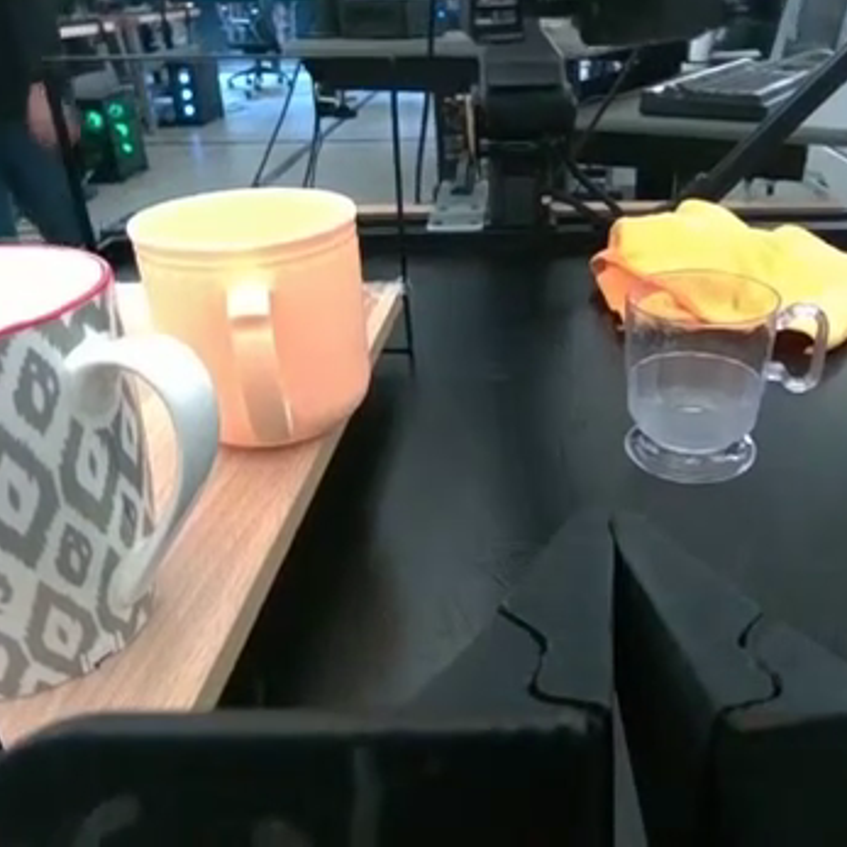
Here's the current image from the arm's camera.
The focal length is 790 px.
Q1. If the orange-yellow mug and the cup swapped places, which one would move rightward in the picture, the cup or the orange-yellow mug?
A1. the orange-yellow mug

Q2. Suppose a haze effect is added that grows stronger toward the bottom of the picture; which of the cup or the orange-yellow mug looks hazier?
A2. the cup

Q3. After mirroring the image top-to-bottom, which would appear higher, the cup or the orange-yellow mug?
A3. the cup

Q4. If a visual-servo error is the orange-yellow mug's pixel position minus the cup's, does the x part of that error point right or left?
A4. left

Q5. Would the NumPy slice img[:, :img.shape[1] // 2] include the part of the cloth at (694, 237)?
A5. no

